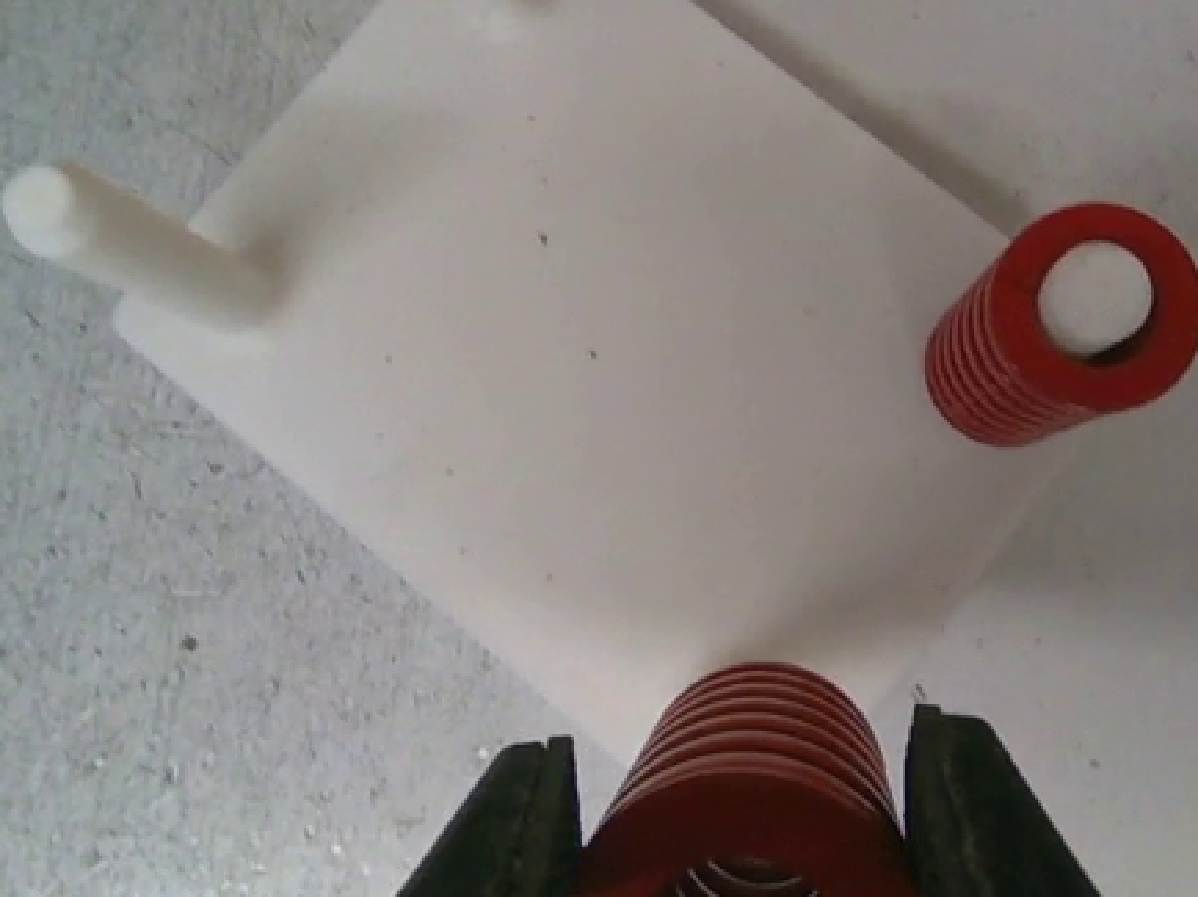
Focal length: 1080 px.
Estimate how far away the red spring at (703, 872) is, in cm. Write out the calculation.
Real size ≈ 2.6 cm
Edge pixels: (581, 872), (906, 872)
Size in the image = 906 - 581 = 325 px
Depth = focal length * real size / size in the image = 1080 * 2.6 / 325 = 8.6 cm
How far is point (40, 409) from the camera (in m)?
0.22
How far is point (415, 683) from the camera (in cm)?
20.8
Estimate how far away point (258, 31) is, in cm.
22.6
